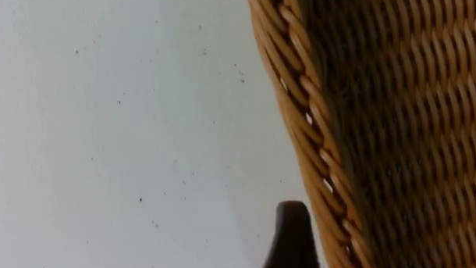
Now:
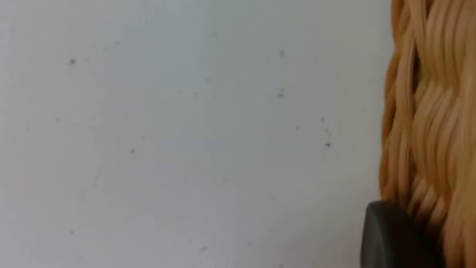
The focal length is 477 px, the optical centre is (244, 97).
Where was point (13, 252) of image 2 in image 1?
[58, 166]
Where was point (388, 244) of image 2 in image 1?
on the gripper
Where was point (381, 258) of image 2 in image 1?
on the gripper
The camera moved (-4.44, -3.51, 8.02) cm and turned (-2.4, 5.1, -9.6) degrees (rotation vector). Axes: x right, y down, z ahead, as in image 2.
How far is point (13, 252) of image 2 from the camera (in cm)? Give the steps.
Same point in image 1: (58, 166)
Lens distortion: small
Corrected for the turn = (58, 166) rotated by (2.4, -5.1, 9.6) degrees = (0, 111)
Shift in y = 111 − 252 = -141 px
Pixels from centre = 111 − 97 = 14 px
Depth = (focal length × move down − pixels from centre × move ahead) ÷ shift = (477 × (-3.51) − 14 × 8.02) ÷ (-141) = (-1674.27 − 112.28) ÷ (-141) = -1786.55 ÷ (-141) = 12.7 cm
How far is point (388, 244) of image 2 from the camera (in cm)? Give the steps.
Same point in image 1: it moves with the camera, so can't triangulate
Estimated depth ≈ 9.5 cm
